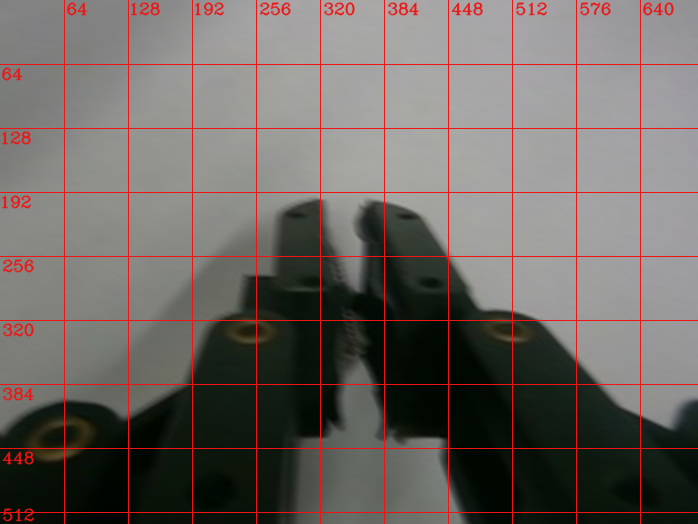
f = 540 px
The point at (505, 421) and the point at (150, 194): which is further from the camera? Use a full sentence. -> Comparing how far the point at (505, 421) and the point at (150, 194) are from the camera, the farther is the point at (150, 194).
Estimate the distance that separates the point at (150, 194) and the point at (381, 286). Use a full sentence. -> The Euclidean distance from the point at (150, 194) to the point at (381, 286) measures 5.1 cm.
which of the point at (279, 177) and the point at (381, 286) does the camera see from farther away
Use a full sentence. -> As for the point at (279, 177) and the point at (381, 286), the farther away is the point at (279, 177).
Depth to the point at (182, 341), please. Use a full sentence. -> The point at (182, 341) lies at roughly 9.9 cm from the camera.
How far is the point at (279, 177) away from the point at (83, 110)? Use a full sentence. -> The point at (83, 110) lies at a distance from the point at (279, 177) of about 4.2 cm.
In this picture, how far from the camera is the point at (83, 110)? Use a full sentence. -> Looking through the camera, the point at (83, 110) is about 10.7 cm away.
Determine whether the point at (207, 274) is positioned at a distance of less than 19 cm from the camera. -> yep
